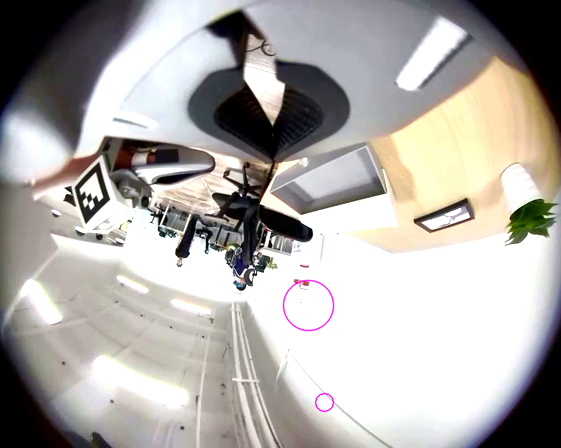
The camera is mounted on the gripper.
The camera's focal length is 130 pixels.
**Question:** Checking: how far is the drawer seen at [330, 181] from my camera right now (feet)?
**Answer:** The drawer seen at [330, 181] sits about 1.0 feet away.

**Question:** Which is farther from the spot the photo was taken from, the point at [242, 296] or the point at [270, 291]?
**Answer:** The point at [242, 296] is further.

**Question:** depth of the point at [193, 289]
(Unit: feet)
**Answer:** Maybe 12.8 feet.

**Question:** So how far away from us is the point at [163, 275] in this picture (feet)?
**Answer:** 11.8 feet or so.

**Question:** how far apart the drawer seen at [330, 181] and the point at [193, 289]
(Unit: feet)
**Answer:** Somewhere around 17.4 feet.

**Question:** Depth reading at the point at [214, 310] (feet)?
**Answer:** It's roughly 12.4 feet from the lens.

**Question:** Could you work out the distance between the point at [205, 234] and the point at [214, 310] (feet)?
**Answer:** Estimated: 8.7 feet.

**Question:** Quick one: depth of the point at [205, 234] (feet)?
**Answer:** It's about 13.7 feet away.

